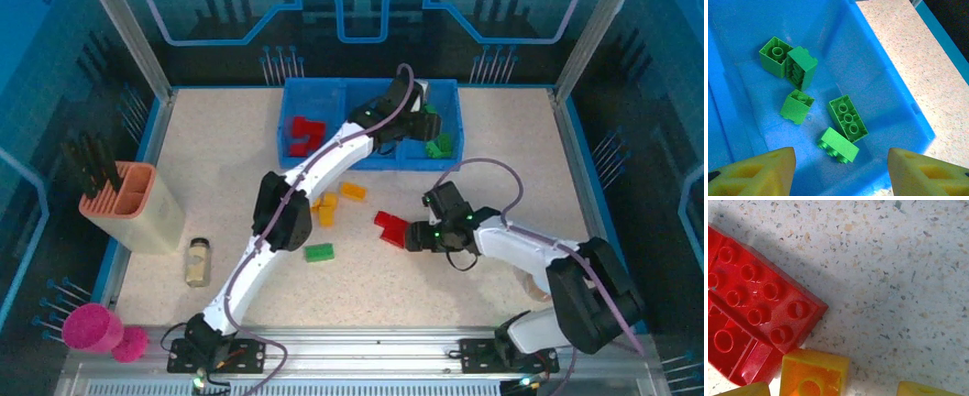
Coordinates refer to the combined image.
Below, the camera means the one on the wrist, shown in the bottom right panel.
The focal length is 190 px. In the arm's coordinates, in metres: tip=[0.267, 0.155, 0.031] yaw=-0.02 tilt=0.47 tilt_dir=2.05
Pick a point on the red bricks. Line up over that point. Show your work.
Red bricks: pixel (745, 298)
Going straight down, the gripper lands at: (834, 388)
Offset right in the image ≈ -0.047 m
Offset up in the image ≈ 0.046 m
Image right, in the arm's axes = (cos(yaw), sin(yaw)) = (cos(-0.02), sin(-0.02)) = (1.000, -0.020)
Image up, in the arm's axes = (-sin(yaw), cos(yaw)) = (0.020, 1.000)
Move = offset right × image right + offset up × image up = -0.047 × (1.000, -0.020) + 0.046 × (0.020, 1.000) = (-0.046, 0.047) m
Target = tip + move = (0.267, 0.155) + (-0.046, 0.047) = (0.221, 0.202) m
Length of the move = √((-0.046)² + 0.047²) = 0.066 m
Lined up to begin with (within 0.02 m)? 0.066 ≥ 0.02, so no
